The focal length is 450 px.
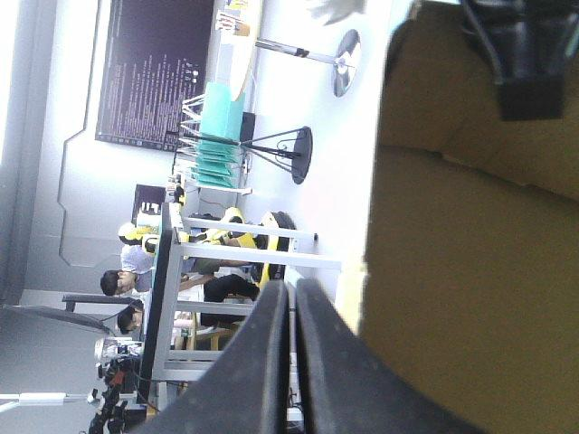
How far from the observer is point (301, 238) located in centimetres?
335.9

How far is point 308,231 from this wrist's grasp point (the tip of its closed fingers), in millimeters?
3218

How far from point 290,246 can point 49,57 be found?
388.7 centimetres

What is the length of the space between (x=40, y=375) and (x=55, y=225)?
7.250ft

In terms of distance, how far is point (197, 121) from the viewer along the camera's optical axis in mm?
3801

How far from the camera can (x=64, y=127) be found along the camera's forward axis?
546.8 centimetres

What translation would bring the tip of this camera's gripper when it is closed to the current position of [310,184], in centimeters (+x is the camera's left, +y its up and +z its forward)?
(-19.6, 10.9, 338.8)

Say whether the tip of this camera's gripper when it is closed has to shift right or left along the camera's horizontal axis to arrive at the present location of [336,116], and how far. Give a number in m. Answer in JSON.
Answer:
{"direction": "right", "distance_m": 0.361}

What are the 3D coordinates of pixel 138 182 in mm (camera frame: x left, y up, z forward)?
(1848, 158, 5651)

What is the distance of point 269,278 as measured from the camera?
3645 millimetres

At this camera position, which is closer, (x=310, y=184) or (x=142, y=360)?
(x=142, y=360)

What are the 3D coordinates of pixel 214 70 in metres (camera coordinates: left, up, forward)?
(0.839, 1.471, 5.317)

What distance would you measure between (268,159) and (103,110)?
94.41 inches

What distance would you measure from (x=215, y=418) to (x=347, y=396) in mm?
19

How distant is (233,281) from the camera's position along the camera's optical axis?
3.853 m

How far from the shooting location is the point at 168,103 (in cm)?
544.5

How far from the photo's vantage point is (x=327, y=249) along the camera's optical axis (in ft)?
9.982

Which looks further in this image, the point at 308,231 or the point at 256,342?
the point at 308,231

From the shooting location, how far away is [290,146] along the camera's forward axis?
4.060m

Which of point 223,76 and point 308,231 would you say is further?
point 223,76

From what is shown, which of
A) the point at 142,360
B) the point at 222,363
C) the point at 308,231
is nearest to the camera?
the point at 222,363

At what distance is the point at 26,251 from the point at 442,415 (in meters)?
6.597

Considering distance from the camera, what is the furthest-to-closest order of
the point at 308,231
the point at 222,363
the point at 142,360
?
1. the point at 308,231
2. the point at 142,360
3. the point at 222,363

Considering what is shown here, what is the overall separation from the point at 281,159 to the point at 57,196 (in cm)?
318.1

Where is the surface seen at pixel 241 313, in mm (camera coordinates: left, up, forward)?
(324, -864, 3256)

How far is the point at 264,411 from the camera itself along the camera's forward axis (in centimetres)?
6.3

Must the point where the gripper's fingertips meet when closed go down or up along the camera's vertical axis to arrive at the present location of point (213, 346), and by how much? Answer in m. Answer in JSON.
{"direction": "down", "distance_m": 1.184}
